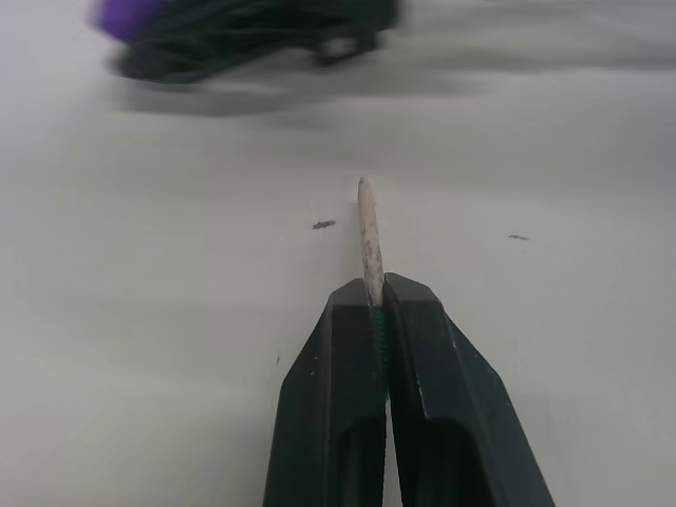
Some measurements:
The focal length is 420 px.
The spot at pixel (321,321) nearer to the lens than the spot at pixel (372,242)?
Yes.
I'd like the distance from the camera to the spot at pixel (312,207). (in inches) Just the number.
5
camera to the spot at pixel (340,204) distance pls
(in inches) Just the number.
5
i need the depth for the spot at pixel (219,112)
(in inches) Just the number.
7
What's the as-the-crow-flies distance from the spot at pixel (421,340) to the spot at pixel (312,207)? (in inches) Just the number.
3
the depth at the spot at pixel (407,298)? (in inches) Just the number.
3
